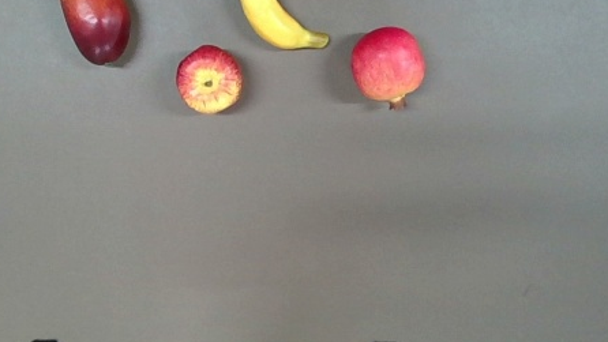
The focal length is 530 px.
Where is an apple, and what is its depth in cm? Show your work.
Location: (209, 72)
Endpoints: (195, 50), (224, 109)
Size in pixels = sqrt((224 - 195)**2 + (109 - 50)**2) = 66 px
Actual size ~ 6.8 cm
Depth = focal length * actual size / size in pixels = 530 * 6.8 / 66 = 54.6 cm
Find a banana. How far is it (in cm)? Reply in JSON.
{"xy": [269, 18], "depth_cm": 56.0}
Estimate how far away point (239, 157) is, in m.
0.630
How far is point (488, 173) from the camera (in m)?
0.626
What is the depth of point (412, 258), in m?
0.650
